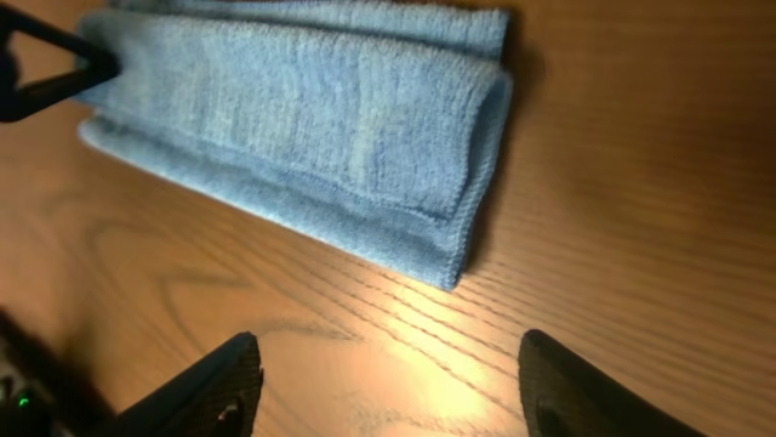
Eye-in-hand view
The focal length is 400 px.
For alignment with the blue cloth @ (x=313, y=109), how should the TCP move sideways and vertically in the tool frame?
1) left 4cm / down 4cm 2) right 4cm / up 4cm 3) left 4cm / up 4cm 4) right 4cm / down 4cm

3

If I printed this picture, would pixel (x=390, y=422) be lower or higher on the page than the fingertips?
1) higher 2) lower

2

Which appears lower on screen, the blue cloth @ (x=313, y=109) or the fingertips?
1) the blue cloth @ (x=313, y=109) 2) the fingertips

2

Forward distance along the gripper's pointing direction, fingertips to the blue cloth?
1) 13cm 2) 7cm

1

